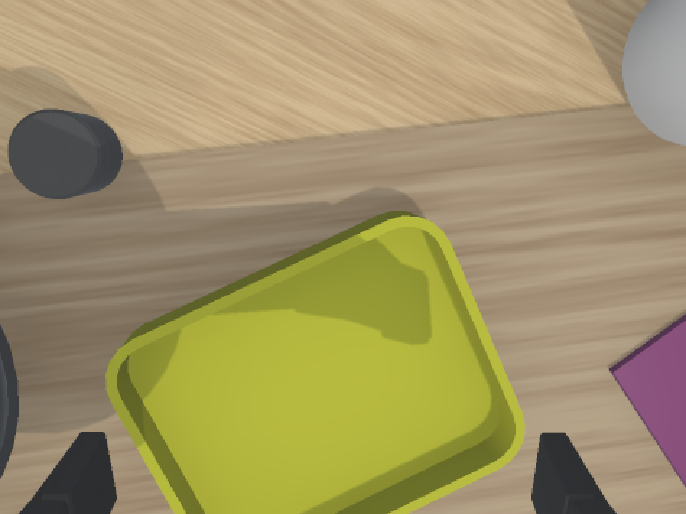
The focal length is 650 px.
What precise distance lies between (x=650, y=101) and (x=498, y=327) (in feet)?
0.30

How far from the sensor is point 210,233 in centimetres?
21.6

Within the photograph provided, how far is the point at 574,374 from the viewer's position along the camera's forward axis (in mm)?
238

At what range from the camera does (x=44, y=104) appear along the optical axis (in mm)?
207

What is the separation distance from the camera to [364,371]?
0.23 metres

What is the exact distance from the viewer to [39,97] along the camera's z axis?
206 mm

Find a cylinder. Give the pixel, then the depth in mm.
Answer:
[64, 153], 181 mm

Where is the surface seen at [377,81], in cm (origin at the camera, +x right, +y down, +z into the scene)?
(1.2, -5.9, 21.6)

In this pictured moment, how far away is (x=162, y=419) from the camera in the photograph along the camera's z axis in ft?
0.73

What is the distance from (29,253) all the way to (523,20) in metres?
0.18

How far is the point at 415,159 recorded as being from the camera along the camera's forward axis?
8.60 inches

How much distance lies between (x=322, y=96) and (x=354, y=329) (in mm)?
80

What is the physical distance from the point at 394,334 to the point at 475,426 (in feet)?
0.15

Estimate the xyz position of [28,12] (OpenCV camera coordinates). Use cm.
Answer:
(-9.7, -7.6, 20.2)

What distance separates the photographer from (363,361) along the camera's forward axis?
22.5cm

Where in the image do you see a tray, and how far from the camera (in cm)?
(322, 383), 22.5 cm
